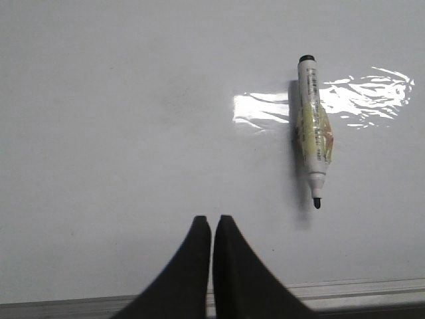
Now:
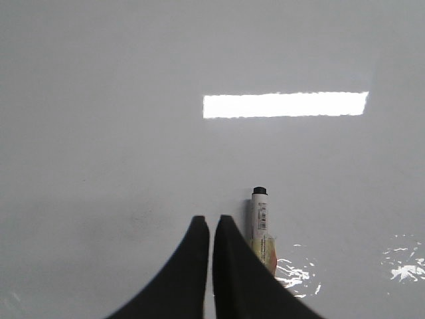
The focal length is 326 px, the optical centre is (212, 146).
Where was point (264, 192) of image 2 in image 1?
[312, 58]
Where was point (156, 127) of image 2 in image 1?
[184, 15]
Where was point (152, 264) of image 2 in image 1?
[189, 147]
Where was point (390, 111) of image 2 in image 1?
out of view
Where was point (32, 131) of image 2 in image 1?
[57, 26]
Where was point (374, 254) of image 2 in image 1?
out of view
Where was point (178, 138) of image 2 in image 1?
[209, 23]
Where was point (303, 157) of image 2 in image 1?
[354, 30]
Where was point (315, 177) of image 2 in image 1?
[369, 50]
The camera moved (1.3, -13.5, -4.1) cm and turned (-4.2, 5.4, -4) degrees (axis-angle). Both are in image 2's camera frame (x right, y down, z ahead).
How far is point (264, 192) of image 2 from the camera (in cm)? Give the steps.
In image 1: (312, 58)
Lens distortion: small
Corrected for the turn = (312, 58) rotated by (4.2, -5.4, 4) degrees = (288, 41)
Disparity in y = 41 - 192 = -151 px
Pixels from centre = 41 - 146 = -105 px
Depth = (focal length * move down - pixels from centre * move ahead) / disparity = (326 * (-13.5) - (-105) * (-4.1)) / (-151) = (-4401 - 430.5) / (-151) = -4831.5 / (-151) = 32.0 cm
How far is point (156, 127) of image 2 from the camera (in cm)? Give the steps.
In image 1: (184, 15)
Lens distortion: small
Corrected for the turn = (184, 15) rotated by (4.2, -5.4, 4) degrees = (162, -18)
Disparity in y = -18 - 127 = -145 px
Pixels from centre = -18 - 146 = -164 px
Depth = (focal length * move down - pixels from centre * move ahead) / disparity = (326 * (-13.5) - (-164) * (-4.1)) / (-145) = (-4401 - 672.4) / (-145) = -5073.4 / (-145) = 35.0 cm
